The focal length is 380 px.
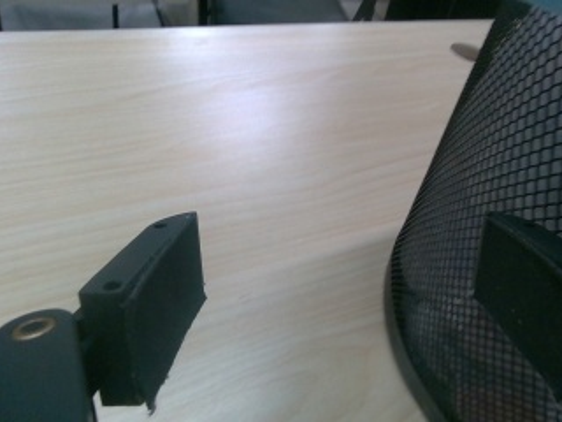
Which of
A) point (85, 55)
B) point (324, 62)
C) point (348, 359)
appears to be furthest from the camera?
point (324, 62)

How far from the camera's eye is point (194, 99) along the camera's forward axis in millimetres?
308

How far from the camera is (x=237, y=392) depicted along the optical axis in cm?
17.0

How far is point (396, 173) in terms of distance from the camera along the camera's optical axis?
281mm

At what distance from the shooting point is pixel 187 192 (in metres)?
0.245

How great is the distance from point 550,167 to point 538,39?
0.138ft

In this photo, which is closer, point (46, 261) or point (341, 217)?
point (46, 261)

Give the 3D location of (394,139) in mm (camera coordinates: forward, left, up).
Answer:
(308, -93, 58)

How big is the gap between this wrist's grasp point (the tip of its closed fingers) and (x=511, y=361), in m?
0.075

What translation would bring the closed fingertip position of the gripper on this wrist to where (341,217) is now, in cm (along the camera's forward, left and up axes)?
(13.3, -2.4, 0.4)

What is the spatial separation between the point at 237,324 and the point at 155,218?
0.082 metres

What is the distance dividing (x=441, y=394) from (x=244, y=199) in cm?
15.3

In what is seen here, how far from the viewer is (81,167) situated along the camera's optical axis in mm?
248

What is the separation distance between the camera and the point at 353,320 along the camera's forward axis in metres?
0.200

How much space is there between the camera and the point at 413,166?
28.9 cm

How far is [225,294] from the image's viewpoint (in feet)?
0.659

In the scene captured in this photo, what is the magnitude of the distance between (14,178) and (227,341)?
0.165 metres

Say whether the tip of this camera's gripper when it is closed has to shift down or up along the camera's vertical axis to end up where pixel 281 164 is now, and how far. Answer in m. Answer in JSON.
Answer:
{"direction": "up", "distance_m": 0.041}

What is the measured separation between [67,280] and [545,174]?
8.25 inches

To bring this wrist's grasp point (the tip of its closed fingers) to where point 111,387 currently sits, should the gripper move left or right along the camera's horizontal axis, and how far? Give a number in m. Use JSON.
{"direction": "left", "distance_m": 0.047}

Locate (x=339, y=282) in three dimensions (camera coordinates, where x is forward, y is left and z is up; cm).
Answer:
(21.4, -3.4, -4.0)

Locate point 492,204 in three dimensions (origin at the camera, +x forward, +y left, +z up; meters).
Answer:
(0.127, -0.073, 0.002)

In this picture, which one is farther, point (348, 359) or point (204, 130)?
point (204, 130)

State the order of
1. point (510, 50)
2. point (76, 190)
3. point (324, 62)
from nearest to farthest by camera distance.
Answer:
point (510, 50), point (76, 190), point (324, 62)

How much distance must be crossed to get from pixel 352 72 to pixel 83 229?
0.906 ft

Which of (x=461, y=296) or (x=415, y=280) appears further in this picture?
(x=415, y=280)

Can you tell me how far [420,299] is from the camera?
184 mm
